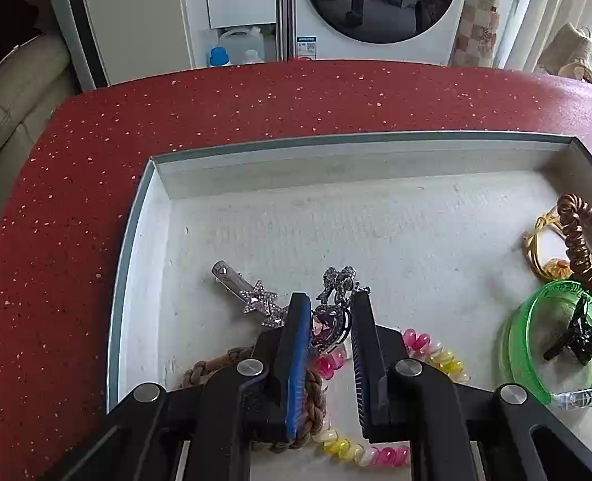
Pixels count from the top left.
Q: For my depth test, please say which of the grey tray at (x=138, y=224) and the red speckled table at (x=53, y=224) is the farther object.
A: red speckled table
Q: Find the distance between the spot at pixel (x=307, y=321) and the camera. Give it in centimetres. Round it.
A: 10
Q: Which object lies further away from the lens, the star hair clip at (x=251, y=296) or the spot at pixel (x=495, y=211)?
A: spot at pixel (x=495, y=211)
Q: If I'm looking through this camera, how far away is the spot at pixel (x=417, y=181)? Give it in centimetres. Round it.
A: 20
